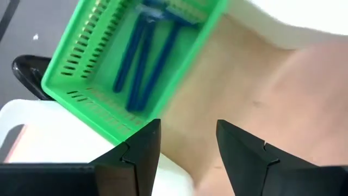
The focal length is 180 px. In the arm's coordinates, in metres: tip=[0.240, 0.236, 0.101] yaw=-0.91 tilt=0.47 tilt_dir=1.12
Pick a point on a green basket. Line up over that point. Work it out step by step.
Green basket: pixel (82, 71)
Where the gripper would land: (202, 122)
Gap right in the picture ≈ -0.129 m
Gap up in the picture ≈ 0.056 m
Picture right, in the arm's axes = (cos(yaw), sin(yaw)) = (cos(-0.91), sin(-0.91)) = (0.614, -0.790)
Picture up, in the arm's axes = (-sin(yaw), cos(yaw)) = (0.790, 0.614)
Move = gap right × picture right + gap up × picture up = -0.129 × (0.614, -0.790) + 0.056 × (0.790, 0.614) = (-0.035, 0.136) m
Goal = tip + move = (0.240, 0.236) + (-0.035, 0.136) = (0.205, 0.372) m
Length of the move = √((-0.035)² + 0.136²) = 0.140 m
Lined up before moving (within 0.02 m)? 0.140 ≥ 0.02, so no
